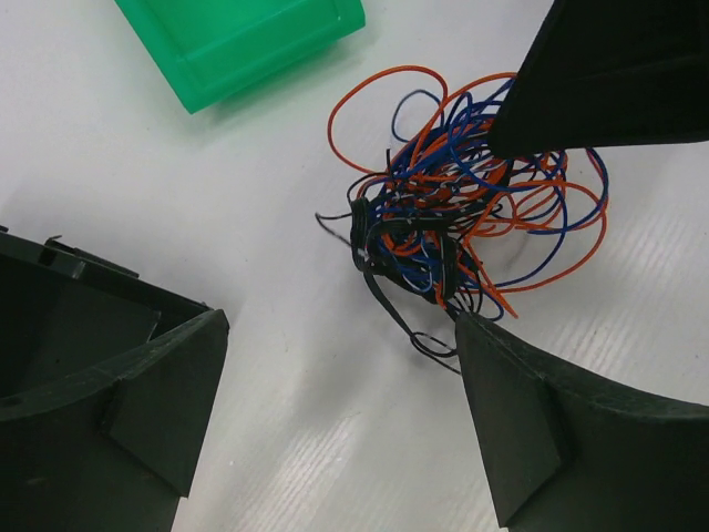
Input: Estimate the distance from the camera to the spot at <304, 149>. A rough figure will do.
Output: 11 inches.
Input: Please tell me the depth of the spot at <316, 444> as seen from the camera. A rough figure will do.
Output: About 9 inches from the camera.
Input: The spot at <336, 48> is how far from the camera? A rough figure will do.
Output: Roughly 11 inches.
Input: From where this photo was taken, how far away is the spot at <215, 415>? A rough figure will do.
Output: Looks like 9 inches.
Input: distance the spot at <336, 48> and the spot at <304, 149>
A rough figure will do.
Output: 3 inches
